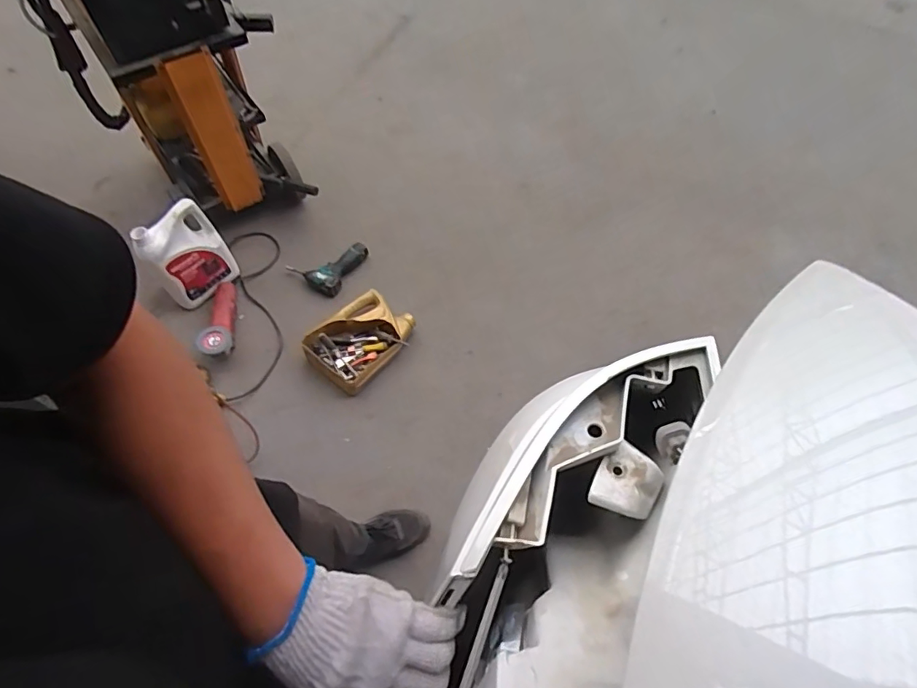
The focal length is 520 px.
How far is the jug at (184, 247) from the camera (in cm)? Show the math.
Edge pixels: (138, 226), (198, 307)
Actual size ≈ 28.9 cm
Apparent size = √((198 − 138)² + (307 − 226)²) = 101 px
Distance from the camera = focal length × actual size ÷ apparent size = 520 × 28.9 ÷ 101 = 148.8 cm
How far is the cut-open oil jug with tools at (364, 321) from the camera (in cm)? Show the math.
Edge pixels: (334, 386), (410, 313)
Actual size ≈ 30.4 cm
Apparent size = √((410 − 334)² + (386 − 313)²) = 105 px
Distance from the camera = focal length × actual size ÷ apparent size = 520 × 30.4 ÷ 105 = 150.6 cm
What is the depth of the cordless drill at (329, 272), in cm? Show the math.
Edge pixels: (288, 270), (364, 245)
Actual size ≈ 25.3 cm
Apparent size = √((364 − 288)² + (270 − 245)²) = 80 px
Distance from the camera = focal length × actual size ÷ apparent size = 520 × 25.3 ÷ 80 = 164.4 cm
